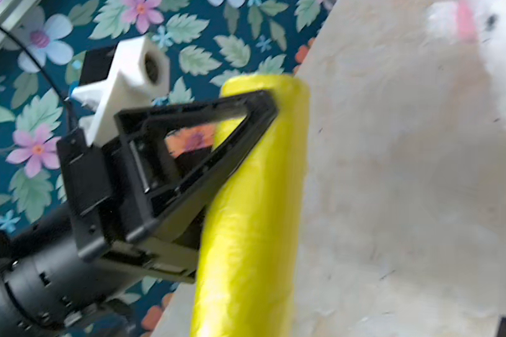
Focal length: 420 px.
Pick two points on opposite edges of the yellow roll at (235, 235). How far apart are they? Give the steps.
Real size ≈ 4.4 cm
Opposite edges: (203, 232), (296, 243)
Size in the image = √((296 - 203)² + (243 - 232)²) = 94 px
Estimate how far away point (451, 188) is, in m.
0.343
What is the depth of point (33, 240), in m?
0.200
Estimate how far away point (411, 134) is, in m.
0.416
